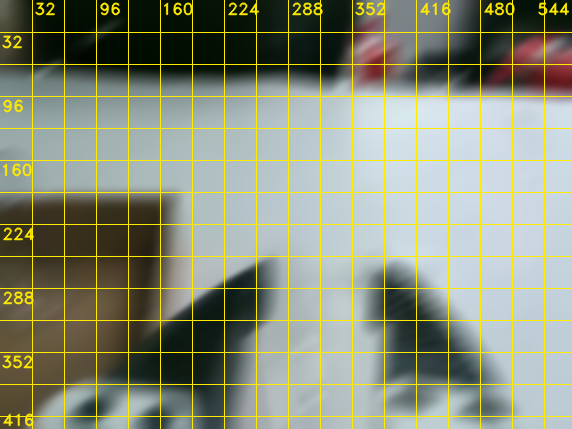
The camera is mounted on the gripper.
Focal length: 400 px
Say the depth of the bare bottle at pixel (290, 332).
24 cm.
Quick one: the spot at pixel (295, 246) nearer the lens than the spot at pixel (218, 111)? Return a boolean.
True
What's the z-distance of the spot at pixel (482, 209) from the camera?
34 cm.
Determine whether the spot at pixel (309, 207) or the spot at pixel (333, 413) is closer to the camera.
The spot at pixel (333, 413).
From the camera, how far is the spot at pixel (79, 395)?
6 cm.
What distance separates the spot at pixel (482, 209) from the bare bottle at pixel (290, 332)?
20 cm.
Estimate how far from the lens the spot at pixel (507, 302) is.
27 cm.
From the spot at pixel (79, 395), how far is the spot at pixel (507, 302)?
27 cm.
